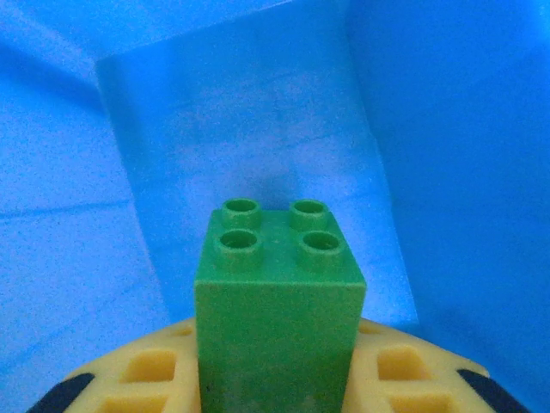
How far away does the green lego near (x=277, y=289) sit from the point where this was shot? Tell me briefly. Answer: From the viewpoint of this photo, the green lego near (x=277, y=289) is 0.061 m away.
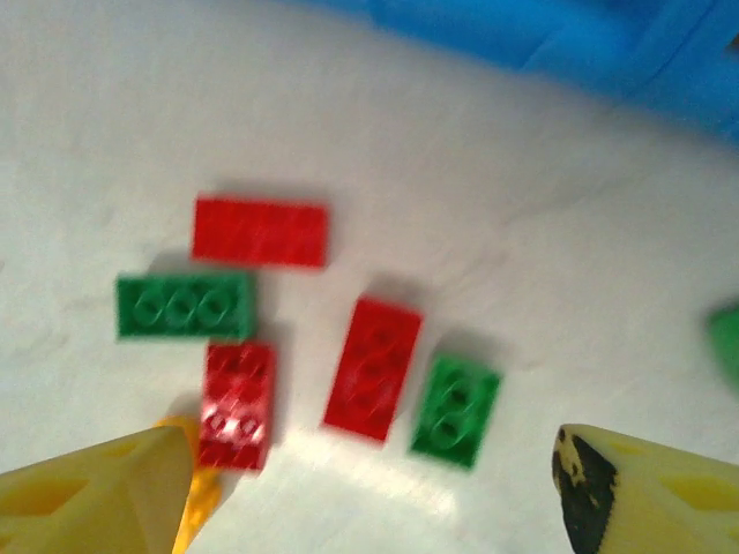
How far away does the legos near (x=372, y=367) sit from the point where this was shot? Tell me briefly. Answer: From the viewpoint of this photo, the legos near (x=372, y=367) is 0.210 m away.
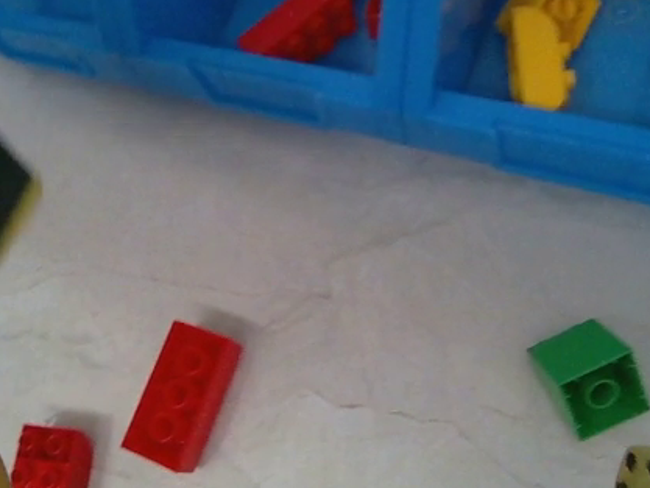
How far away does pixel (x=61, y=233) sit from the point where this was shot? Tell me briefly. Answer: From the viewpoint of this photo, pixel (x=61, y=233) is 0.353 m away.
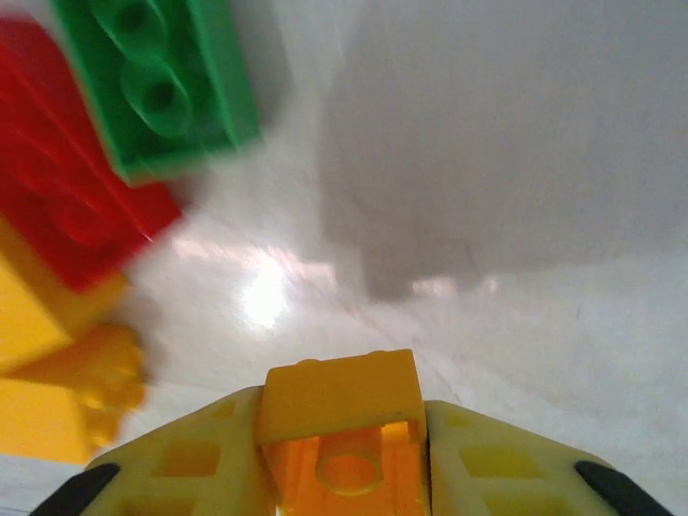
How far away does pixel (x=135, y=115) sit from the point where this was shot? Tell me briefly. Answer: From the viewpoint of this photo, pixel (x=135, y=115) is 0.101 m away.
